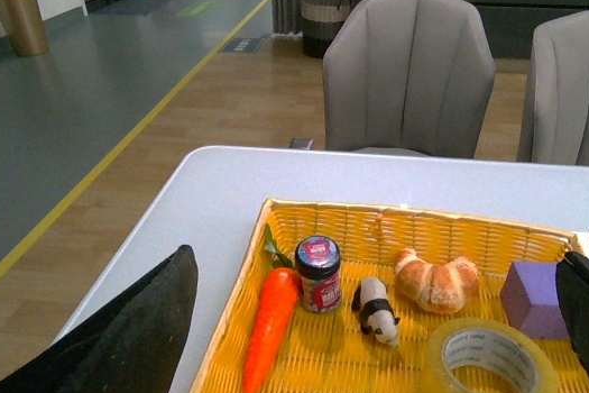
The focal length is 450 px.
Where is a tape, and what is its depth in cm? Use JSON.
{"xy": [493, 346], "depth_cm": 42.7}
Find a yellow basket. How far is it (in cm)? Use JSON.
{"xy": [336, 380], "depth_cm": 43.2}
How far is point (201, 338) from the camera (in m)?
0.48
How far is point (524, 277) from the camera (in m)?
0.46
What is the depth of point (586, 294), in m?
0.09
